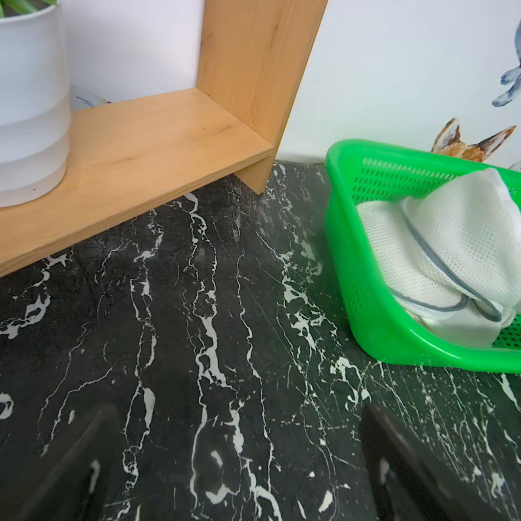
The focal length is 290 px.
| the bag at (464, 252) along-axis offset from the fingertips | 199mm |
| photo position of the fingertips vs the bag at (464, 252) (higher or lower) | Lower |
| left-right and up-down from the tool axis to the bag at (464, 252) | Right 225mm, down 42mm |
